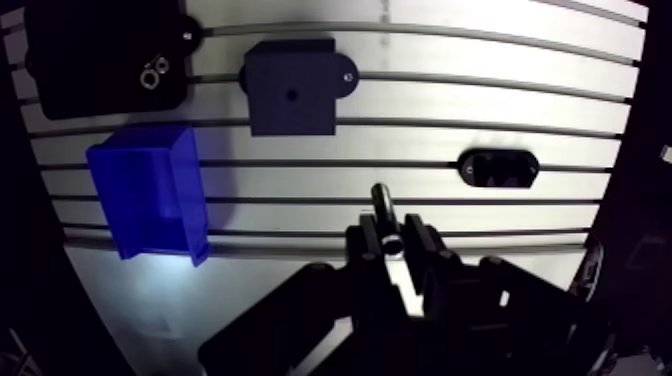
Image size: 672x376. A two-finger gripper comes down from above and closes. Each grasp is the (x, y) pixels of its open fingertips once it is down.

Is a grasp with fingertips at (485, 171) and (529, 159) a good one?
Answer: No

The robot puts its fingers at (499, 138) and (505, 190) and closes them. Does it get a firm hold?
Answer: Yes

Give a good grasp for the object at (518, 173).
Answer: [[495, 138], [504, 190]]

